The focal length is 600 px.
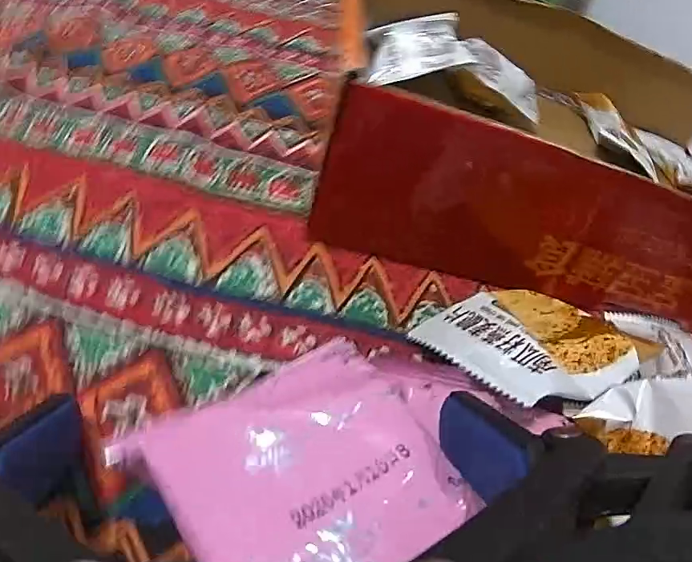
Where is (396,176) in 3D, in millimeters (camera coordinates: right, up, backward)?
(18, 36, -206)

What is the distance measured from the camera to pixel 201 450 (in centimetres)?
13.8

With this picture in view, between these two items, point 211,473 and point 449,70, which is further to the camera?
point 449,70

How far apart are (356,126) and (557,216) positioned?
8.4 cm

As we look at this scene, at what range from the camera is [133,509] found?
13.9 cm

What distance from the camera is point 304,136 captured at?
0.279 m

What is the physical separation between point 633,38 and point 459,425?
1667 millimetres

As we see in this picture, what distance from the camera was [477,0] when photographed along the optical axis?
370 mm

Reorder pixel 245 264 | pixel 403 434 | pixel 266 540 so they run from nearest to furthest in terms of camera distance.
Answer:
pixel 266 540 → pixel 403 434 → pixel 245 264

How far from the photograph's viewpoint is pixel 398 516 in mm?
134

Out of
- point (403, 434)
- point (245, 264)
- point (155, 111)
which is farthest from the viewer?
point (155, 111)

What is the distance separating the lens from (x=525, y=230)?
8.71 inches

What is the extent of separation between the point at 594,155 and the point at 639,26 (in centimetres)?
136.7

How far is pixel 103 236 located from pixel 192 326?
0.050 metres

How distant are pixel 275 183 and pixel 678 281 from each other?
0.600 ft

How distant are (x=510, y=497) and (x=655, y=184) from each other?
0.164 metres

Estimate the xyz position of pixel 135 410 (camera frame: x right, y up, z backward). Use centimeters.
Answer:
(-5.8, -3.7, -15.9)

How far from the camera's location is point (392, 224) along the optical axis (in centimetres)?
22.3

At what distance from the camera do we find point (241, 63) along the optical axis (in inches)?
12.43

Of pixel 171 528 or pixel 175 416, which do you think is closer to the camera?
pixel 171 528

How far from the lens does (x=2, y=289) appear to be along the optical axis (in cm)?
17.0

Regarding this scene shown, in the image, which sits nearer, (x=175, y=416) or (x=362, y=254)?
(x=175, y=416)

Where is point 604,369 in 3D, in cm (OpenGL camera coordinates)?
(8.4, -2.9, -17.9)
